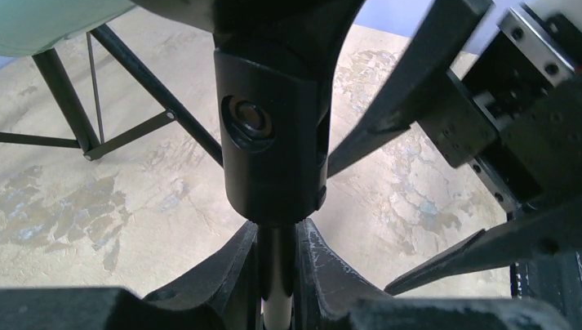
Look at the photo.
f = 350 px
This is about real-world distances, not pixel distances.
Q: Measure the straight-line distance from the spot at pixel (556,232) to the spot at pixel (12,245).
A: The distance is about 42.1 cm.
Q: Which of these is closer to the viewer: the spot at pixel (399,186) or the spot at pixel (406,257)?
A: The spot at pixel (406,257) is nearer the lens.
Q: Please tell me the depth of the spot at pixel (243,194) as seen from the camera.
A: It's roughly 9.2 cm from the lens.
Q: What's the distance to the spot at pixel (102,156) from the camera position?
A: I'd estimate 41.2 cm.
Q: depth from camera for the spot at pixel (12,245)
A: 33.3 cm.
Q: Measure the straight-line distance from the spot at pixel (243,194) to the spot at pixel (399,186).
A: approx 35.1 cm
